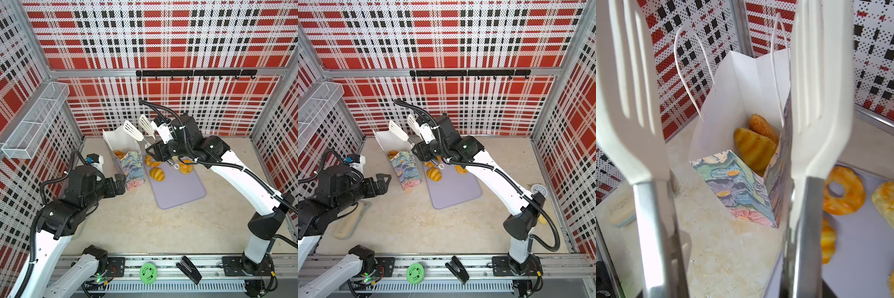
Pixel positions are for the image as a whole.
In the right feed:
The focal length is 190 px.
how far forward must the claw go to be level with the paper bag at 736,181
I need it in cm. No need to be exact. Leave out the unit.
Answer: 18
